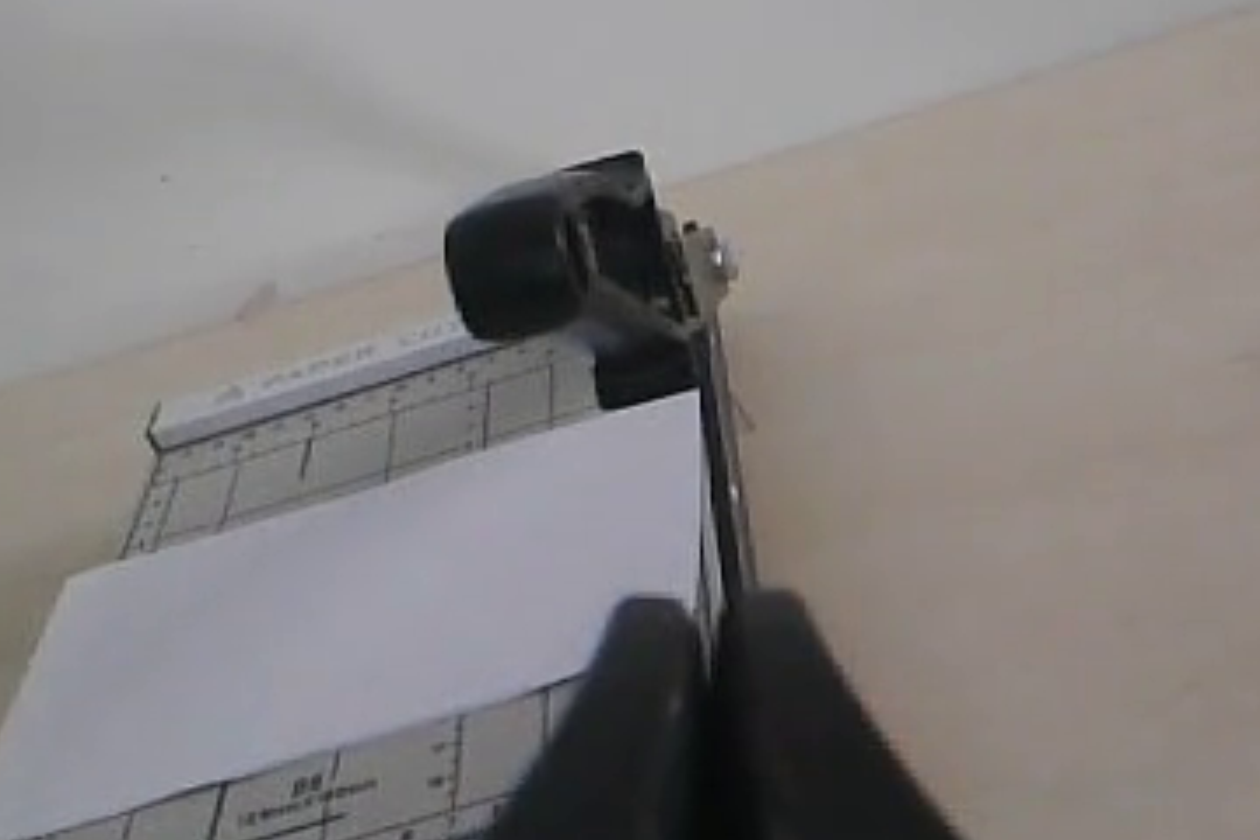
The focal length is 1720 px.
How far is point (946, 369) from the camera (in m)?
0.517
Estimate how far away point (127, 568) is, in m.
0.490
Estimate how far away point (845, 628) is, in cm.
43.2
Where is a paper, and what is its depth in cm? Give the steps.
Pixel: (453, 589)
Edge pixels: (3, 721), (701, 512)
Span in pixels = √((701 - 3)² + (721 - 512)²) = 729 px
True span ≈ 18.7 cm
Distance = focal length · true span / span in pixels = 1720 · 18.7 / 729 = 44.1 cm
